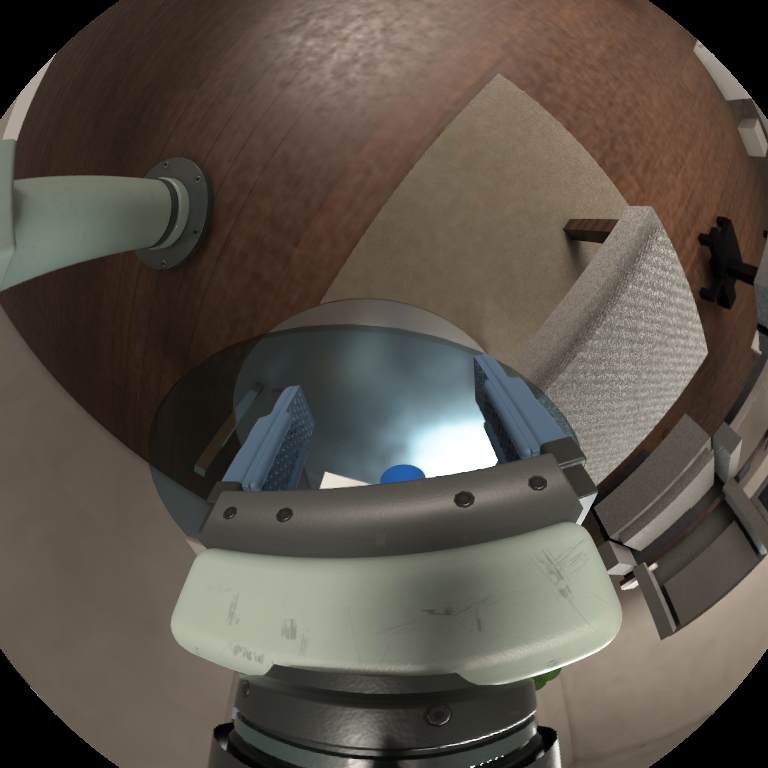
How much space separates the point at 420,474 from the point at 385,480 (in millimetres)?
47

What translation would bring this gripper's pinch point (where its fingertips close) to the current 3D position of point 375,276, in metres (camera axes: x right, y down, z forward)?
(-0.032, -0.377, 0.771)

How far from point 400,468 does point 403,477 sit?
18 mm

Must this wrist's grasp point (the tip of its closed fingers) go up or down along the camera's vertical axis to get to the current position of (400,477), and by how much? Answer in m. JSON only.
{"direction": "down", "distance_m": 0.114}

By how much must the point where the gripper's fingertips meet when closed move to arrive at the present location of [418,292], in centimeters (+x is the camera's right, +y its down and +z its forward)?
(11.9, -32.7, 79.5)

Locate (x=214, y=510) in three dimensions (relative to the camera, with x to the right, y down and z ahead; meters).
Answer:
(-0.048, 0.036, 0.064)

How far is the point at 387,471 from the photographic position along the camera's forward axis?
1.197 ft

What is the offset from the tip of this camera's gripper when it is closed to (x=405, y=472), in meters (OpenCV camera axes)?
(0.025, 0.110, 0.197)

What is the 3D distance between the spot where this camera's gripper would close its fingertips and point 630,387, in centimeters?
82.6

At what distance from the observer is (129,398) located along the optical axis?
121.4 cm

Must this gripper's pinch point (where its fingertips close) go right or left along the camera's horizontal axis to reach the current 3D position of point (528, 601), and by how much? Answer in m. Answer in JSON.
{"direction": "right", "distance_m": 0.021}

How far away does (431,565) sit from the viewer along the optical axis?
4.4 centimetres

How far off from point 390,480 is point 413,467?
0.122ft

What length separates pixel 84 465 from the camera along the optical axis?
3.495 feet

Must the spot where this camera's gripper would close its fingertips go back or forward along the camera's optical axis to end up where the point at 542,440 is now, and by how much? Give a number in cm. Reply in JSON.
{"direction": "back", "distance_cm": 7.6}

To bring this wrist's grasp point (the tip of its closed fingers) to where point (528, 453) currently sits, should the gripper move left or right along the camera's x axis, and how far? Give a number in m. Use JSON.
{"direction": "right", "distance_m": 0.042}

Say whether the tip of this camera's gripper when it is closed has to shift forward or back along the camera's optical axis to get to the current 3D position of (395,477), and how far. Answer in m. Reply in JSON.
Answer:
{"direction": "forward", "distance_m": 0.192}

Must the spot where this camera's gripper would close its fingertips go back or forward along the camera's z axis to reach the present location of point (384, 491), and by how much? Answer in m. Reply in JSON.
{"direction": "back", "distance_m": 0.090}

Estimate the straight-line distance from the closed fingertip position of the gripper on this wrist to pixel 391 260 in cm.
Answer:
85.7

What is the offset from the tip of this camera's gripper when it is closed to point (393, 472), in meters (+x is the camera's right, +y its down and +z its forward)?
(0.010, 0.111, 0.202)
